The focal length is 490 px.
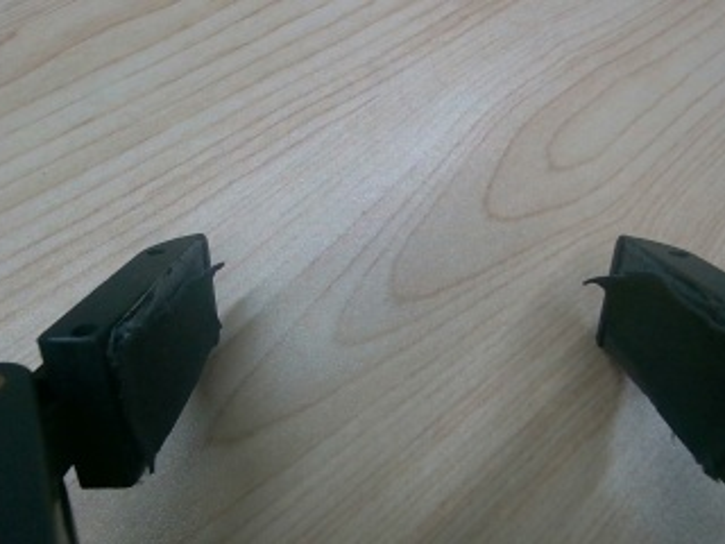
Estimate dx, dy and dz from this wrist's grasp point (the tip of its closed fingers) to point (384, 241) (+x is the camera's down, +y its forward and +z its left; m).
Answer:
(-0.009, 0.005, 0.007)

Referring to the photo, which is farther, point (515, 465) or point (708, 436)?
point (515, 465)

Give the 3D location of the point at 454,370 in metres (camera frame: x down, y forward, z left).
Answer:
(0.021, 0.105, -0.020)

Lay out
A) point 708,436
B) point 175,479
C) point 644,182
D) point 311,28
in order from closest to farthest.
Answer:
1. point 708,436
2. point 175,479
3. point 644,182
4. point 311,28

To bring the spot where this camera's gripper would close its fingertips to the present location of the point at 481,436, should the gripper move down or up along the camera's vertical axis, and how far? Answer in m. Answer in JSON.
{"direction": "down", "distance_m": 0.032}

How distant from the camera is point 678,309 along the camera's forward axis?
7.4 centimetres

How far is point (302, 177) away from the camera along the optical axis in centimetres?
12.3

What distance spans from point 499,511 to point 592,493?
0.019 metres

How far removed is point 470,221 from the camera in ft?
0.388

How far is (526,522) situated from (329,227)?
75mm

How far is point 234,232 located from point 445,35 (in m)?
0.084

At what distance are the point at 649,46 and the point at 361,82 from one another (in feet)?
0.278

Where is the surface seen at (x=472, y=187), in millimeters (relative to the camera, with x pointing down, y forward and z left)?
(-21, 122, -27)

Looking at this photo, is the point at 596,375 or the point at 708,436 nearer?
the point at 708,436

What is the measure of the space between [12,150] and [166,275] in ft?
0.272

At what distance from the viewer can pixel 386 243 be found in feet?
0.381

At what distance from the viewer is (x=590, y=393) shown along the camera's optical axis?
103 millimetres

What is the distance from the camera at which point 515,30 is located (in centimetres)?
14.3

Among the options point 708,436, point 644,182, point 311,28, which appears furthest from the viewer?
point 311,28

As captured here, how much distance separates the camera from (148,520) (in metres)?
0.095

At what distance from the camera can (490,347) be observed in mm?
107

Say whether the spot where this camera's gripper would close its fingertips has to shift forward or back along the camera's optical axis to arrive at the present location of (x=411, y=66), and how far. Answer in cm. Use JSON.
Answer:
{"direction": "forward", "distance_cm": 2.6}

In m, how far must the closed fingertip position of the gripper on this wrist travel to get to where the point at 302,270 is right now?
0.026

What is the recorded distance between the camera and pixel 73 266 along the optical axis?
0.116 metres

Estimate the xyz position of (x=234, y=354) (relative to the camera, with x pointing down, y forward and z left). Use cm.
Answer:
(1.8, 10.7, 2.8)

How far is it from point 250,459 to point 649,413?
0.083m

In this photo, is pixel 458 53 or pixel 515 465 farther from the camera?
pixel 458 53
